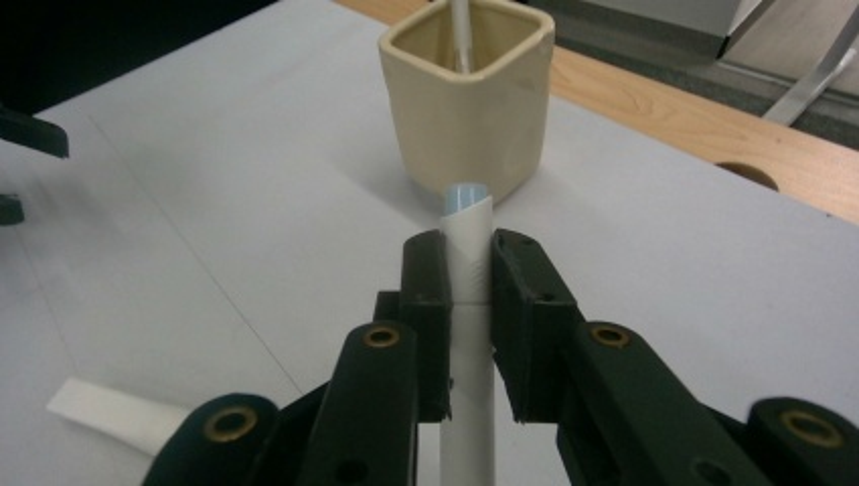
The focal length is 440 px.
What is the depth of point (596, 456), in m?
0.065
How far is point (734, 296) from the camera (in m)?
0.245
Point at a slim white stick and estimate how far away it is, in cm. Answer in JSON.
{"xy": [462, 55], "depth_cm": 28.1}
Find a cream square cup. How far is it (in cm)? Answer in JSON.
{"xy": [469, 116], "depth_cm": 23.1}
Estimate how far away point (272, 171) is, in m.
0.357
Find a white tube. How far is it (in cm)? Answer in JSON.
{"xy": [138, 420], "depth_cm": 21.6}
